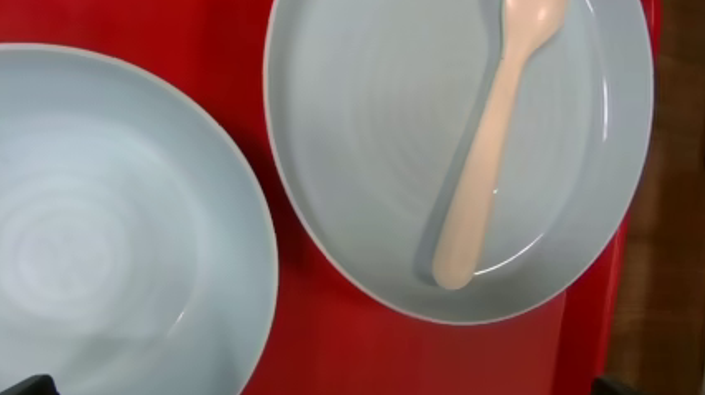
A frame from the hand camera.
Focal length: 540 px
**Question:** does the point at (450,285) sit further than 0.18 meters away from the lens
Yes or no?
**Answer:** yes

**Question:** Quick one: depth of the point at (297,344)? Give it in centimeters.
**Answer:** 21.1 centimeters

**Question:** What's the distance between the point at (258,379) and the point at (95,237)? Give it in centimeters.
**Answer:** 8.2 centimeters

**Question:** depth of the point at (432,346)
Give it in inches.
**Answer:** 9.4 inches

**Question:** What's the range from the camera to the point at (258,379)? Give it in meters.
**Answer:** 0.205 meters

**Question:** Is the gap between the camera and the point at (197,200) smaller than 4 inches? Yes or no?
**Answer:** no

